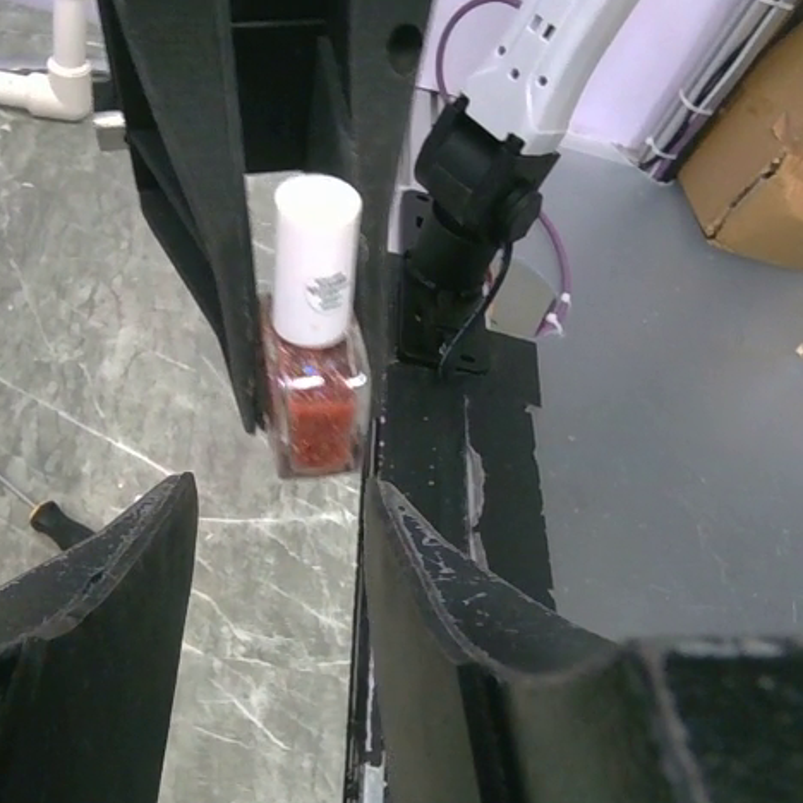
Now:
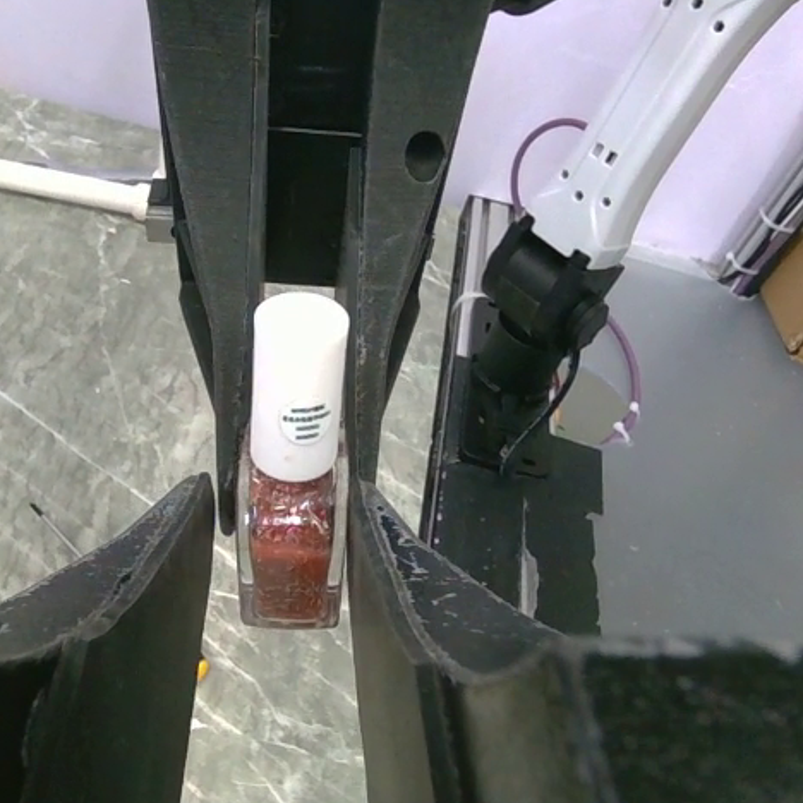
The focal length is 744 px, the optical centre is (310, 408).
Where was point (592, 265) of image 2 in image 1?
[527, 150]
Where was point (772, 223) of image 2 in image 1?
[692, 106]
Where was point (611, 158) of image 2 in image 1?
[549, 32]
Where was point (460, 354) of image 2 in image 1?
[392, 251]
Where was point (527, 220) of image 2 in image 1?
[461, 101]
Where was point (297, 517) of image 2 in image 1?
moved
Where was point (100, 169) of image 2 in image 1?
out of view
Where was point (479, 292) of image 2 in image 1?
[408, 185]
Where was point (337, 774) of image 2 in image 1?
[302, 683]
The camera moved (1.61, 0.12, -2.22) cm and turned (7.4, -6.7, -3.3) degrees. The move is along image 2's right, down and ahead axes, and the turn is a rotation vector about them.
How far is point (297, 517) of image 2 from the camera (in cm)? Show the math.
Same point in image 1: it moved, so can't triangulate
Depth by eye ≈ 13.4 cm
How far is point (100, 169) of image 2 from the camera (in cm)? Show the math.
Same point in image 1: out of view, so can't triangulate
Depth by eye ≈ 74.8 cm
